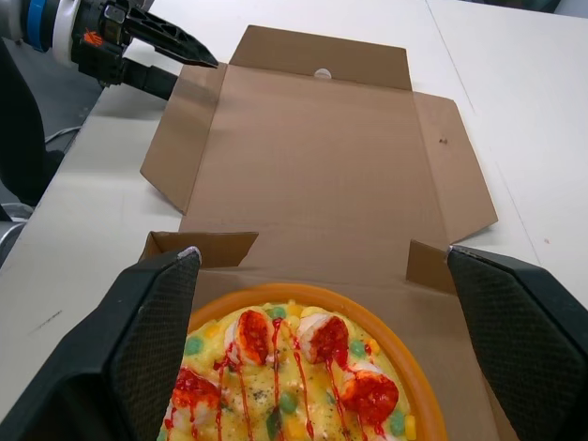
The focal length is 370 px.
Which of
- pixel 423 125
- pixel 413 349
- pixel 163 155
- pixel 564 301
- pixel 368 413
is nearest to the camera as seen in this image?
pixel 564 301

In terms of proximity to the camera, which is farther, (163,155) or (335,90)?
(335,90)

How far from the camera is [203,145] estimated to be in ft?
1.08

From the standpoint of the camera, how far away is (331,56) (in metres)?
0.41

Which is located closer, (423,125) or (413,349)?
(413,349)

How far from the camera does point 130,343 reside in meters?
0.06

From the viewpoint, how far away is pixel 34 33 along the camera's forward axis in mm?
295

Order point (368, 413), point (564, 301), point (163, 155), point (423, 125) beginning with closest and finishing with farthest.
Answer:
point (564, 301)
point (368, 413)
point (163, 155)
point (423, 125)

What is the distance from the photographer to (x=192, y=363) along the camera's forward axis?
0.20 meters

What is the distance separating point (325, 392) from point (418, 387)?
0.176ft

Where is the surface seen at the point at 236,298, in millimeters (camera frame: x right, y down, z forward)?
(-36, 49, 231)

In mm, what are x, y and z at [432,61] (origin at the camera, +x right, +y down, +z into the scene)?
(178, -203, 464)

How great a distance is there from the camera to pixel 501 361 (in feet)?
0.25

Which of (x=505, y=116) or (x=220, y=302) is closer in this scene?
(x=220, y=302)

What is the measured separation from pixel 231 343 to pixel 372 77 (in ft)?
1.09

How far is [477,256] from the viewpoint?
0.286 ft

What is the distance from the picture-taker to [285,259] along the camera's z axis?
10.59 inches

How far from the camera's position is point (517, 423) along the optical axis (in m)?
0.07

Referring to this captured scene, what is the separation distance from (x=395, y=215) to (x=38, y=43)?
0.33m

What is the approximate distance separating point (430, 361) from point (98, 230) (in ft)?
0.83

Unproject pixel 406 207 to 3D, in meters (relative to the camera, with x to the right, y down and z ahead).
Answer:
(0.095, -0.011, 0.309)

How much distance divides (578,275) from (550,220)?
55 mm
